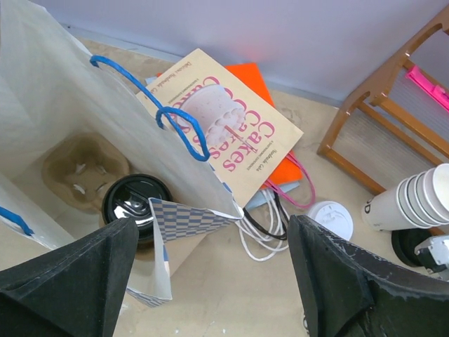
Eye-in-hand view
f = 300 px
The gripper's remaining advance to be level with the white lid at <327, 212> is 22.7 cm.
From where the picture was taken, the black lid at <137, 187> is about 38.4 cm away.
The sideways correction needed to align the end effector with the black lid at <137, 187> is 11.0 cm left.
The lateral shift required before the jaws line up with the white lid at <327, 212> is 18.2 cm right.
